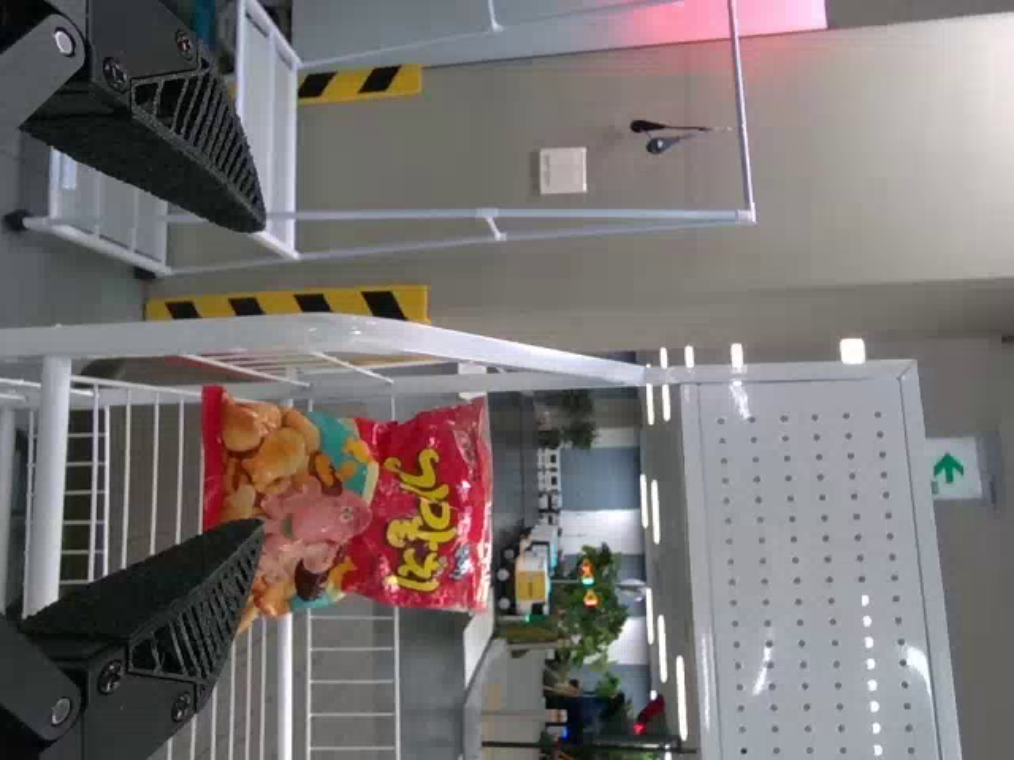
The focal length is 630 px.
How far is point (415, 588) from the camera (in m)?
0.475
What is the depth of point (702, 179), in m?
1.562
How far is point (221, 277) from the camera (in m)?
1.712
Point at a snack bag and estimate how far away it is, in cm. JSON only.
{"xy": [374, 507], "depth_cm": 44.0}
